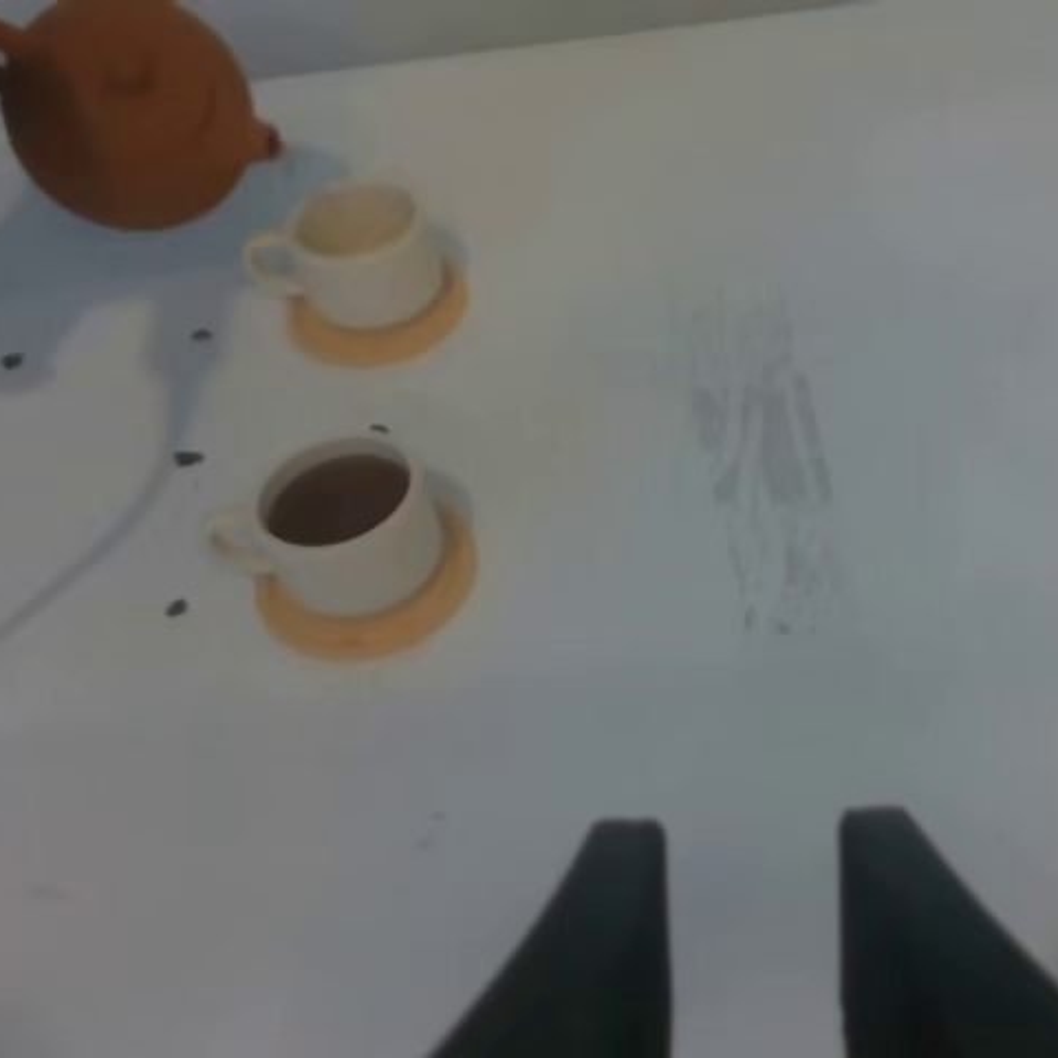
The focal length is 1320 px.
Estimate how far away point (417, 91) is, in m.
0.65
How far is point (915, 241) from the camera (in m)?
0.54
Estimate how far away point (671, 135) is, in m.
0.60
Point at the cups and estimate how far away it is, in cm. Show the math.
Position in the image: (340, 519)
Edge pixels: (284, 462), (388, 605)
Size in the image = √((388 - 284)² + (605 - 462)²) = 177 px
Actual size ≈ 5.7 cm
Depth = focal length · actual size / size in the image = 1320 · 5.7 / 177 = 42.5 cm
